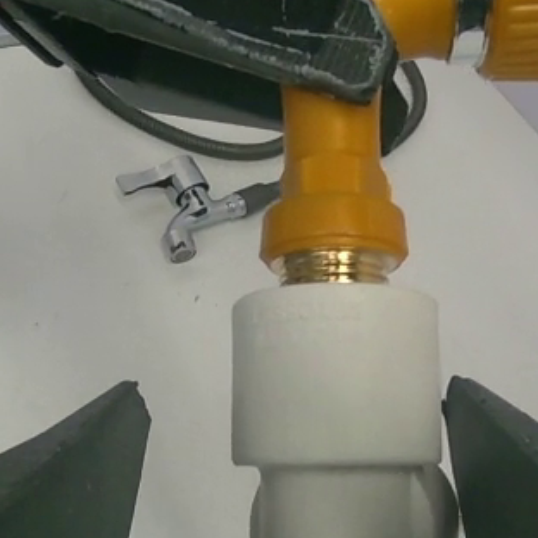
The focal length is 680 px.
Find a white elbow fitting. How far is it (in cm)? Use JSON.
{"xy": [337, 416], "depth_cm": 10.2}
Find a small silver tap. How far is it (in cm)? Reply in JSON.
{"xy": [180, 178], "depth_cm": 51.0}
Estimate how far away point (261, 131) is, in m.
0.592
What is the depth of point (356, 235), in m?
0.111
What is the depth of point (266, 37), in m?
0.118
